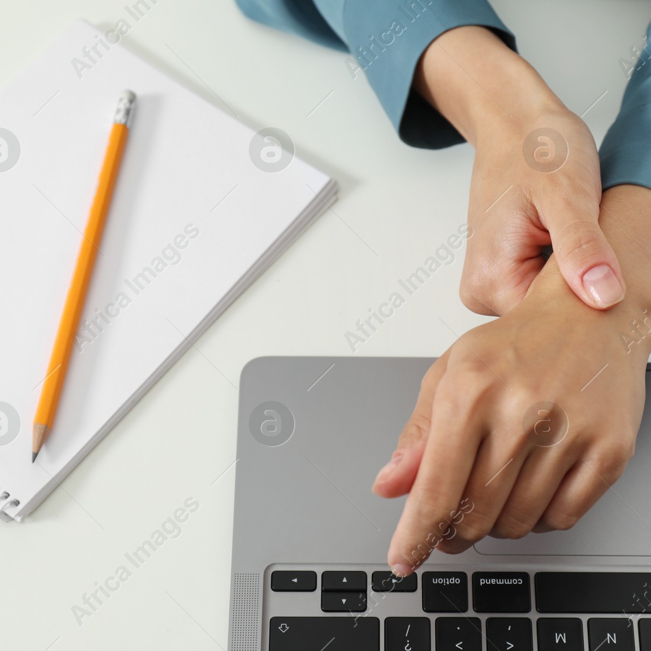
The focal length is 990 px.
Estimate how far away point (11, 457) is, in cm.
38.6
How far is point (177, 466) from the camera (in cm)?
38.9
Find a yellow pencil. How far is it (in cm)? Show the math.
Pixel: (82, 277)
Endpoints: (33, 461), (128, 90)
Apparent size = √((128 − 33)² + (461 − 90)²) = 383 px
Actual size ≈ 16.0 cm
Depth = focal length × actual size ÷ apparent size = 990 × 16.0 ÷ 383 = 41.4 cm
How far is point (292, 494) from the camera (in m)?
0.38
